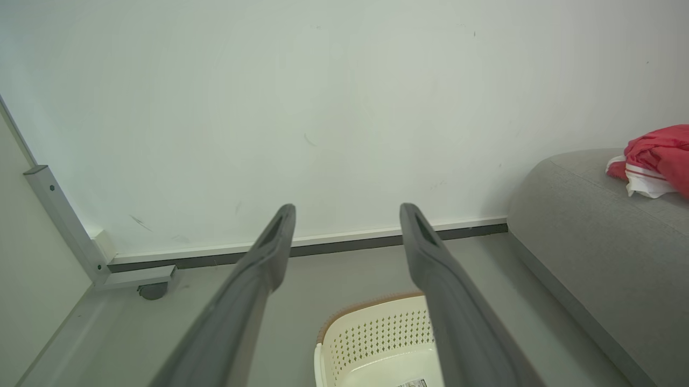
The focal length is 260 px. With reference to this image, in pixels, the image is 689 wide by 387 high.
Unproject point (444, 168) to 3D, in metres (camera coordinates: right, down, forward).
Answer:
(0.278, -0.051, 0.722)

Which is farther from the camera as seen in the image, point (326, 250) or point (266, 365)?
point (326, 250)

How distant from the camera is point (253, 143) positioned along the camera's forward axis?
1.964 feet

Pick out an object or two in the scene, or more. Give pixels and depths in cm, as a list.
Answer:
- metal post [59,220]: 48.7 cm

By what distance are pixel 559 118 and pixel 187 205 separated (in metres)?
1.00

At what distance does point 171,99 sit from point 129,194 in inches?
10.00

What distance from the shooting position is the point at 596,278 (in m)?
0.48

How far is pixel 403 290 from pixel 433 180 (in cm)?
30.6

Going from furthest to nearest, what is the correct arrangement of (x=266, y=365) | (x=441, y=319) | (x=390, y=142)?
(x=390, y=142) > (x=266, y=365) > (x=441, y=319)

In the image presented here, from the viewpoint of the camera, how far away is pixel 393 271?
0.73 m

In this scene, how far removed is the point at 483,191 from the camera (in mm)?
783

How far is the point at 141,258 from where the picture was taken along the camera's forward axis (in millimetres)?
665

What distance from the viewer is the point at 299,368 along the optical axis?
50.8 cm

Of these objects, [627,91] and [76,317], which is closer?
[76,317]

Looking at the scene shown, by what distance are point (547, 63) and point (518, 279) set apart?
1.842ft

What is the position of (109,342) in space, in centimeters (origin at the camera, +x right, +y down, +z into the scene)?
(-50.0, 33.1, 53.2)

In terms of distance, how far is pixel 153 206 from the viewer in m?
0.62

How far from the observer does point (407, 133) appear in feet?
2.15
